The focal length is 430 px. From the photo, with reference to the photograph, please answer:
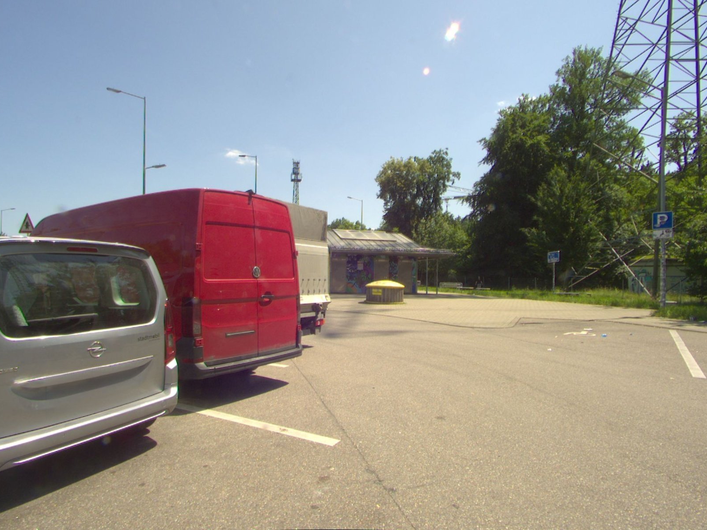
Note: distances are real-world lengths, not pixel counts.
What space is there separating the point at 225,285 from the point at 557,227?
32.8m

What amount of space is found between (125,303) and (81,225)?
3721mm

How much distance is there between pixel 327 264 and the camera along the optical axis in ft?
31.3

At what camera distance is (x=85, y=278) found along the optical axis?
3.22 metres

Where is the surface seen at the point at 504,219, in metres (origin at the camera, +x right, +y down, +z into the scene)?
(16.87, -4.95, 49.93)

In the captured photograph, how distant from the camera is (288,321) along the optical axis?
5.94m

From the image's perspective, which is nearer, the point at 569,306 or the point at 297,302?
the point at 297,302

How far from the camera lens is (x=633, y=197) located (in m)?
56.8

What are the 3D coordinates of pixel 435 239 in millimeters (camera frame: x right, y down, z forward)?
(9081, -2679, 48850)

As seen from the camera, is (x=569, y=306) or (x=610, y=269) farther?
(x=610, y=269)

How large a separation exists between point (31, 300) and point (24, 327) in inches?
12.0

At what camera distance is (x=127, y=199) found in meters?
5.70

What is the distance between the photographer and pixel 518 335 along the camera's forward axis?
37.9 feet

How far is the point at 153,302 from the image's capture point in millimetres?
3845

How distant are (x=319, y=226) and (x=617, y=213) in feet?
178

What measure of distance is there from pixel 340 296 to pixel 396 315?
9.15 m

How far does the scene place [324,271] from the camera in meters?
9.45

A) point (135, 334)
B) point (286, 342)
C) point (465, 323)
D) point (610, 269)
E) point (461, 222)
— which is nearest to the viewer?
point (135, 334)

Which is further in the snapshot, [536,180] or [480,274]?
[480,274]

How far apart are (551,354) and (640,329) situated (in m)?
6.16

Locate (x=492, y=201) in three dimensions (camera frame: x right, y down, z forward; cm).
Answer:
(1578, -694, 5080)

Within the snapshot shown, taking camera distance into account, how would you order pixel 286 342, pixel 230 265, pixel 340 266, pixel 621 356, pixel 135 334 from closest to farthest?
pixel 135 334, pixel 230 265, pixel 286 342, pixel 621 356, pixel 340 266

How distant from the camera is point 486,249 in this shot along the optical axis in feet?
176
